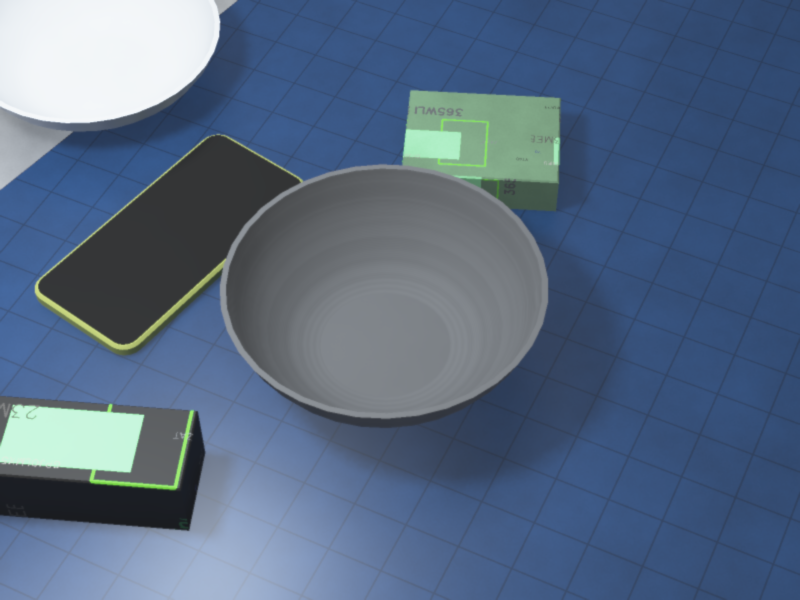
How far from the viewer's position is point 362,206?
86.1 centimetres

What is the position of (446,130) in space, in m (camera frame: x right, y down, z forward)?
(0.027, -0.097, 0.910)

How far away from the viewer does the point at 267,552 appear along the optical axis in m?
0.766

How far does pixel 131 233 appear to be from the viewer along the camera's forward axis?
0.885m

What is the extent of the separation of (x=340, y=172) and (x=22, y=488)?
235 millimetres

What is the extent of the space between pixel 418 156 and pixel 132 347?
0.194 metres

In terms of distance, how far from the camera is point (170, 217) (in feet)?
2.926

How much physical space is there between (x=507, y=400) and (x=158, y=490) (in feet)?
0.619

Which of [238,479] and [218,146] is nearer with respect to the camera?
[238,479]

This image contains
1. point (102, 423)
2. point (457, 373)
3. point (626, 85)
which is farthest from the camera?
point (626, 85)

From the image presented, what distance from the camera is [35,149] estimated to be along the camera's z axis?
93.7 cm

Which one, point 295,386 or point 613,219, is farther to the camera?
point 613,219

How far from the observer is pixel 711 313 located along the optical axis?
0.857 metres

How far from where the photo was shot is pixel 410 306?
2.808 ft

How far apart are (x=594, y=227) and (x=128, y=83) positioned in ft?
0.975

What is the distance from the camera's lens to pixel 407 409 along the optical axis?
0.810 meters

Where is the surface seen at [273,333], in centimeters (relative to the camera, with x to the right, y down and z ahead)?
(-6.6, 1.7, 82.8)
